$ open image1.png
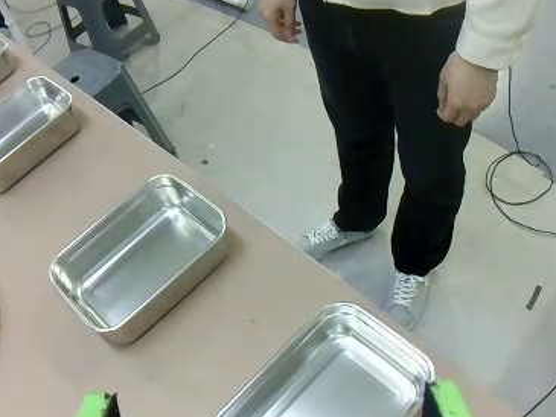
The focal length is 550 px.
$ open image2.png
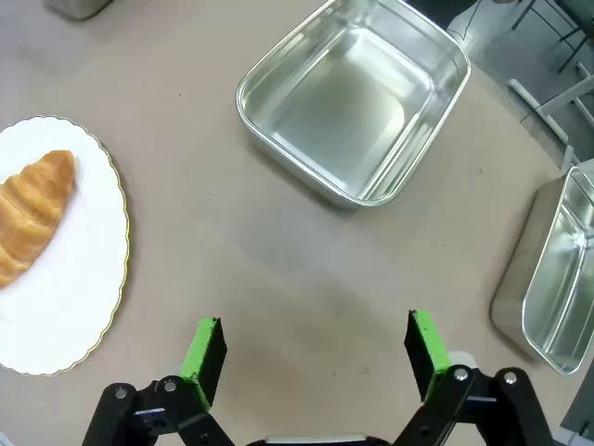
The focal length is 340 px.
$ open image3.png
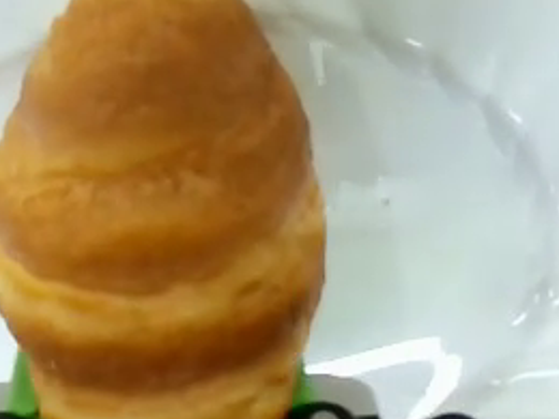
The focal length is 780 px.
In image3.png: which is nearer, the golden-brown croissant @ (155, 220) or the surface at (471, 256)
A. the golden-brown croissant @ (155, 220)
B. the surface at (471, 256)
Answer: A. the golden-brown croissant @ (155, 220)
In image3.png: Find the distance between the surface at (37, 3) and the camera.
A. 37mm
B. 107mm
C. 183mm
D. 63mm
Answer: B. 107mm
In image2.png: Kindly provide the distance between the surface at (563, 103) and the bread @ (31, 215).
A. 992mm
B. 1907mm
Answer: B. 1907mm
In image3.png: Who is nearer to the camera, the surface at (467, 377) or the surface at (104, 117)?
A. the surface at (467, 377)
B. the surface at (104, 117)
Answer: B. the surface at (104, 117)
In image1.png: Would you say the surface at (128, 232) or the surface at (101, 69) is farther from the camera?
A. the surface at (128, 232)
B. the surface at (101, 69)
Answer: B. the surface at (101, 69)
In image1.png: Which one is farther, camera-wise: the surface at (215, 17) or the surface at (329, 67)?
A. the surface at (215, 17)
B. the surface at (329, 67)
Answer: A. the surface at (215, 17)
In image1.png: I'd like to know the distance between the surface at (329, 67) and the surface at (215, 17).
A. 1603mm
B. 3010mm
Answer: A. 1603mm
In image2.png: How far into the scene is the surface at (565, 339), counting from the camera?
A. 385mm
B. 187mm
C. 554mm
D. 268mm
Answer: D. 268mm
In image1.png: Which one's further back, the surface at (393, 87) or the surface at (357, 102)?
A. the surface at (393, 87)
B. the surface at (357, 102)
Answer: B. the surface at (357, 102)
